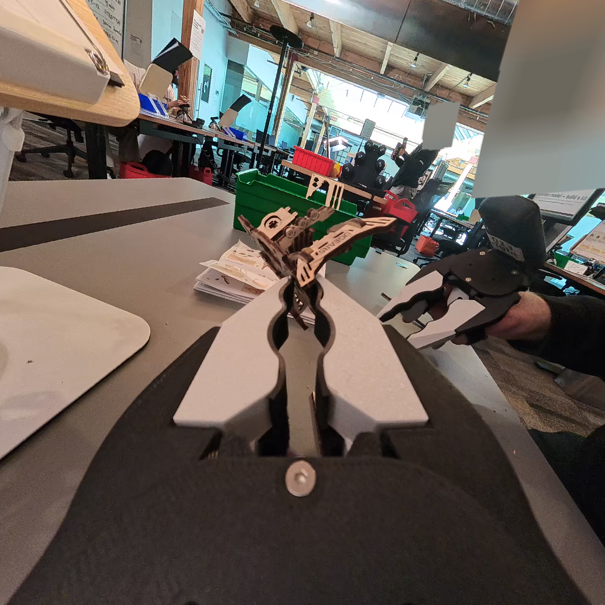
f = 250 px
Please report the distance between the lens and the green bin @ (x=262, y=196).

19.0 inches

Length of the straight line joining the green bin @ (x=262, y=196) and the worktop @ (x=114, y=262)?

11.0 inches

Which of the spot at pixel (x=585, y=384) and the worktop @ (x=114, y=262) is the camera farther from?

The spot at pixel (x=585, y=384)

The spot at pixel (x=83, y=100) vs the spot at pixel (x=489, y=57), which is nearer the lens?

The spot at pixel (x=83, y=100)

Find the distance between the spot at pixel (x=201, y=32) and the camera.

137.1 inches

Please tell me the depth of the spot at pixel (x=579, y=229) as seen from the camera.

118.0 inches

